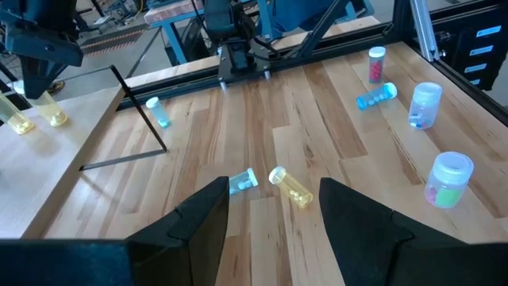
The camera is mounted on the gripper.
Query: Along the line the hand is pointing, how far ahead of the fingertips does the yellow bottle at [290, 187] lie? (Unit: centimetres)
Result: 20.9 cm
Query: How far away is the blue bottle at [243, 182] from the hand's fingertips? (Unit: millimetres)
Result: 266 mm
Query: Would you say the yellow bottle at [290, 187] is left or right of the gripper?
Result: right
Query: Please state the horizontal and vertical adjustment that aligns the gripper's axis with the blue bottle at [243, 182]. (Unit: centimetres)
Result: left: 2.9 cm; down: 12.2 cm
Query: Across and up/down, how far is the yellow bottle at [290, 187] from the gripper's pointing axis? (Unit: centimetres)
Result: right: 3.5 cm; down: 11.5 cm
